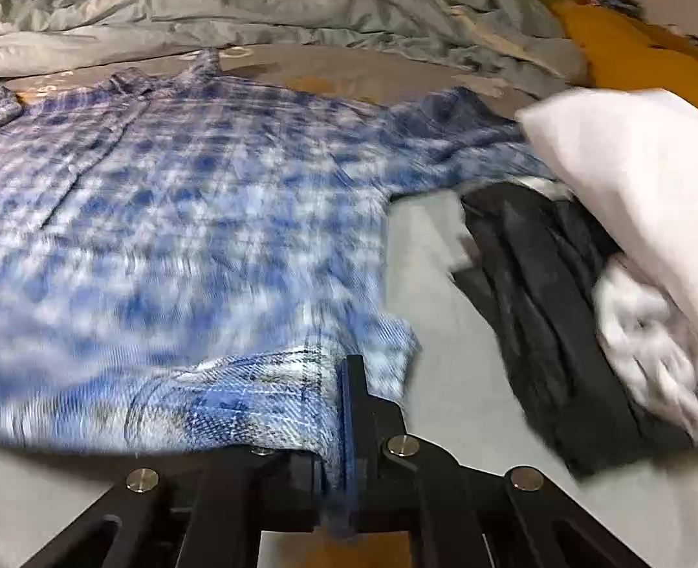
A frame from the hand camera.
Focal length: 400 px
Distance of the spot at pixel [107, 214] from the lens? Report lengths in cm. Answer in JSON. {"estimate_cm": 26.9}
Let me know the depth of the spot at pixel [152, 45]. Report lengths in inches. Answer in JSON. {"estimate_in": 23.9}
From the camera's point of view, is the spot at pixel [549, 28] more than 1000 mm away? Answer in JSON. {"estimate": false}
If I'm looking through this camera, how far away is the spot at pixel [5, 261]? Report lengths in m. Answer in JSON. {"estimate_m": 0.206}
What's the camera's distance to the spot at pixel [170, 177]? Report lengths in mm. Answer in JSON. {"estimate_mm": 316}
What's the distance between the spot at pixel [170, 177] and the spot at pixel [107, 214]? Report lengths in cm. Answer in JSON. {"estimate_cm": 7.0}
